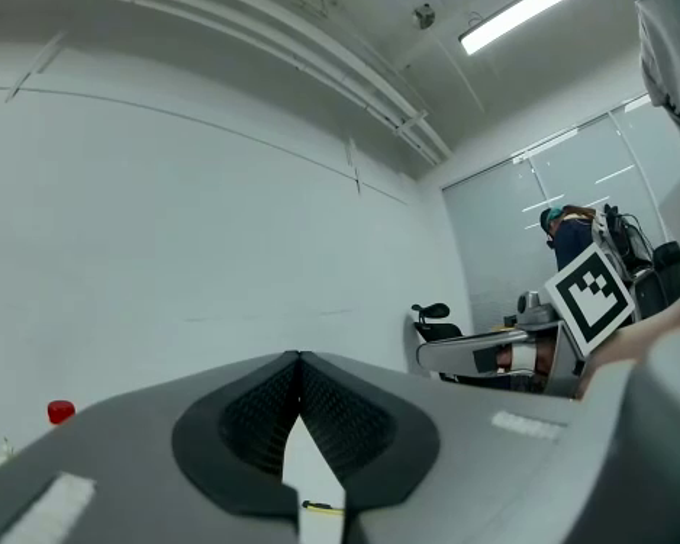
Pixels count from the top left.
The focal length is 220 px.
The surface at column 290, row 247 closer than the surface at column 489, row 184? Yep
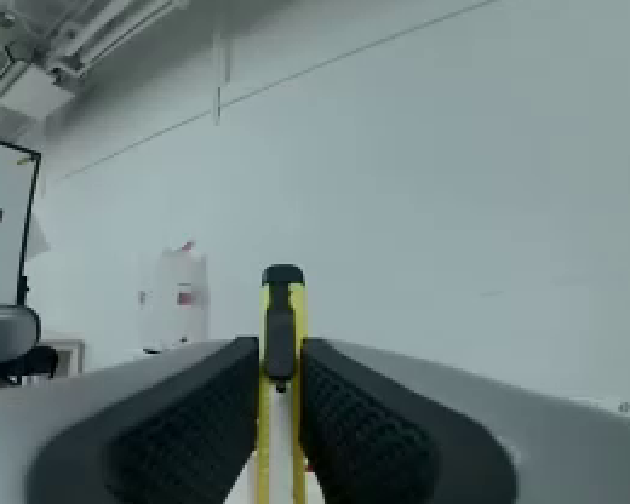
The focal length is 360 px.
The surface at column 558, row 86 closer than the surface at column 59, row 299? Yep
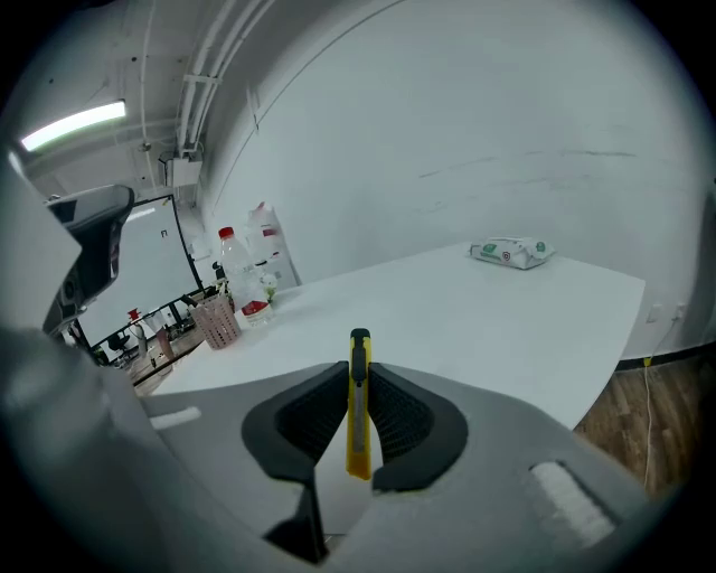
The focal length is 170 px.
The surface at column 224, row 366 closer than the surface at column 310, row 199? Yep
